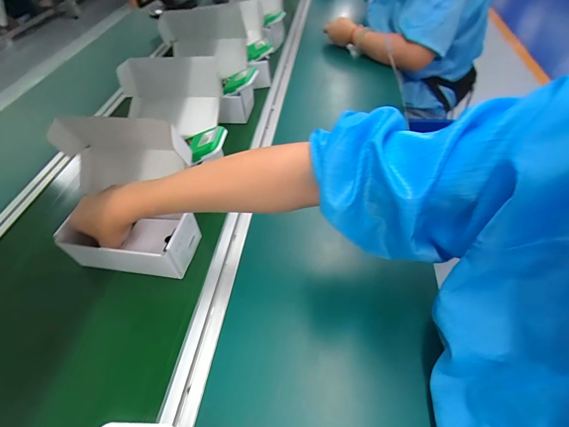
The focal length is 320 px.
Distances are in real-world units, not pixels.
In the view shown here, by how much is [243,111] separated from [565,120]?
63.5 cm

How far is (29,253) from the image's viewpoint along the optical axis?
596 millimetres

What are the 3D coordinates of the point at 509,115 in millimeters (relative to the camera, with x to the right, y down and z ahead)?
(178, -78, 257)

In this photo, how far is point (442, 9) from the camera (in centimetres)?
87.8

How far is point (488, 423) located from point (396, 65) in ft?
3.135

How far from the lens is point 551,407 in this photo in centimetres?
22.4

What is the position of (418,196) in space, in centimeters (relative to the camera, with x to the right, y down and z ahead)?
(11.5, -1.5, 27.8)

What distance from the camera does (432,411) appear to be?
1.106ft

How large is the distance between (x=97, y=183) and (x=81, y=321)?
0.893 feet

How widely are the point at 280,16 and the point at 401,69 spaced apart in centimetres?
41.6

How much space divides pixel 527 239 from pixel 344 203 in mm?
147

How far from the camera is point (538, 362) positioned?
25.0 centimetres

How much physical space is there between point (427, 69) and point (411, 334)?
0.885 m

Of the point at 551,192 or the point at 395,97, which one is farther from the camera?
the point at 395,97

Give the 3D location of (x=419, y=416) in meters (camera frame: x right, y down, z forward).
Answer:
(0.187, 0.282, 0.451)

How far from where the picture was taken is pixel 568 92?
0.225 m

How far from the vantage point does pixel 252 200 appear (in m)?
0.400

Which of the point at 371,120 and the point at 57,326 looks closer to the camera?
the point at 371,120

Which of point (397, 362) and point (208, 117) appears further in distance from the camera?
point (208, 117)

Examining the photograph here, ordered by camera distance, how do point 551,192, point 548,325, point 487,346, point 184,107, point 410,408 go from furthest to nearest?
point 184,107 > point 410,408 > point 487,346 > point 548,325 > point 551,192

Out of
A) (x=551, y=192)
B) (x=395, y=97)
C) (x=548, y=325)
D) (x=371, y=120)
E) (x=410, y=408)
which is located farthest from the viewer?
(x=395, y=97)

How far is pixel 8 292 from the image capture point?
1.872 feet

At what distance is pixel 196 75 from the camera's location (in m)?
0.618
